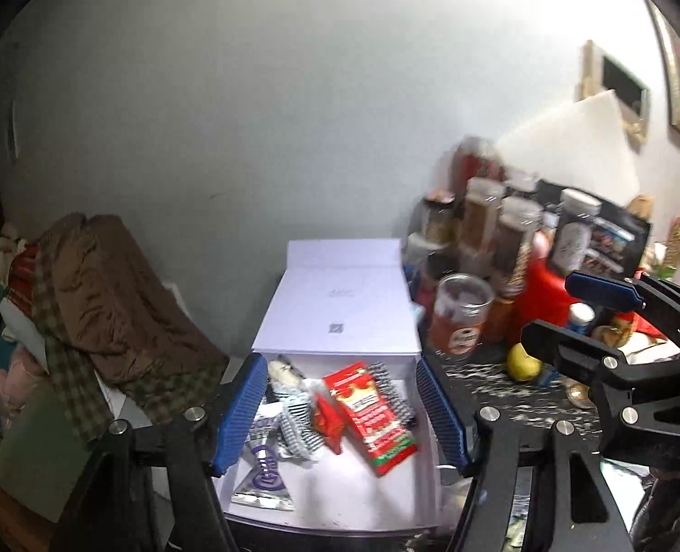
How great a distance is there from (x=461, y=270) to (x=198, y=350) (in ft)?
2.412

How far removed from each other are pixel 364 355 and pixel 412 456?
14.4 cm

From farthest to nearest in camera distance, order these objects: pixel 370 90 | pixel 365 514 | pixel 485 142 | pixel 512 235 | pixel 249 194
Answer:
1. pixel 249 194
2. pixel 370 90
3. pixel 485 142
4. pixel 512 235
5. pixel 365 514

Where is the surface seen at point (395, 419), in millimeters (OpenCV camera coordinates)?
(66, 168, 293)

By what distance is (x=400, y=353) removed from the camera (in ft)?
1.134

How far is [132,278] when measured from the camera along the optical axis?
62.1 cm

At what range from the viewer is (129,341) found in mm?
556

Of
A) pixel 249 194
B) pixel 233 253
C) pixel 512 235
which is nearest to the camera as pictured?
pixel 512 235

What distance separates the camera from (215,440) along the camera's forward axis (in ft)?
0.201

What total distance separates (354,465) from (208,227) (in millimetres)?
607

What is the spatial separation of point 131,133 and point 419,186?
0.736m

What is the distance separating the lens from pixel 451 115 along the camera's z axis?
16.37 inches

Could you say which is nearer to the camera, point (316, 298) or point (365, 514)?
point (365, 514)

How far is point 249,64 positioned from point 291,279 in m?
0.447

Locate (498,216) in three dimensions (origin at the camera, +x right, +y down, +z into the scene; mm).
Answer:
(227, -88, 351)

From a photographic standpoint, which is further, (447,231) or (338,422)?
(447,231)

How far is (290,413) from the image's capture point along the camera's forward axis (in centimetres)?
27.8

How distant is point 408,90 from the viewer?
409 millimetres

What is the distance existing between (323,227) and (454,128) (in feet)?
1.096

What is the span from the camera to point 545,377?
31.6cm

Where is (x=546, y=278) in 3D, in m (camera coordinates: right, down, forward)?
(0.294, 0.002, 0.320)

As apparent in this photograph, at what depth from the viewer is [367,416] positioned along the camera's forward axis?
0.944 feet

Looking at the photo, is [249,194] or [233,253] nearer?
[249,194]
